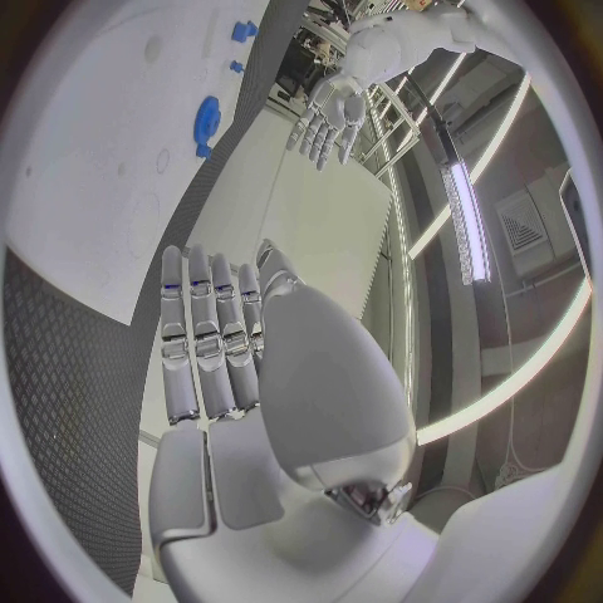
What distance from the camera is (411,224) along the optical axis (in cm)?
194.0

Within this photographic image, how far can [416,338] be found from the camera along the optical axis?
69.64 inches

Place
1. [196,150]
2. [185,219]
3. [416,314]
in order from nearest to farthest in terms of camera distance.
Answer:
1. [196,150]
2. [185,219]
3. [416,314]

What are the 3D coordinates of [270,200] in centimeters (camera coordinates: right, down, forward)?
(-15.7, -50.2, 97.9)

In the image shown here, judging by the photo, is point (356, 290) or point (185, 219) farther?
point (356, 290)

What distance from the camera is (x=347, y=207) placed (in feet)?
3.706

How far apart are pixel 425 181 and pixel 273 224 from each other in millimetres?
2294

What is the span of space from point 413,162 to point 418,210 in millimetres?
674

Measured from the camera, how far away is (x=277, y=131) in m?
0.914

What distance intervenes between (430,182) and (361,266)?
5.769 feet

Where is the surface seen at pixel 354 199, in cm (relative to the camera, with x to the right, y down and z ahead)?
(43.7, -60.5, 112.8)

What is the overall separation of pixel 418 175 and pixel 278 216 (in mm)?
2315

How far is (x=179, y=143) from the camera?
148mm

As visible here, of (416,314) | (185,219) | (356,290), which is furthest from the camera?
(416,314)

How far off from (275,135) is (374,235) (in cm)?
95.9

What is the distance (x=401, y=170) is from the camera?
2.002 metres

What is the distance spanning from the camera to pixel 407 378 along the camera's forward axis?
1.701 m

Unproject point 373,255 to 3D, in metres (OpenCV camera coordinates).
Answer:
(0.639, -0.299, 1.291)

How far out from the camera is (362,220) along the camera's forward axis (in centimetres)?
118.6

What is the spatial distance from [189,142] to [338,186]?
1.121m

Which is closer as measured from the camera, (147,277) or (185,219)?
(147,277)

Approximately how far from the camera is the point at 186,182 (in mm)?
217
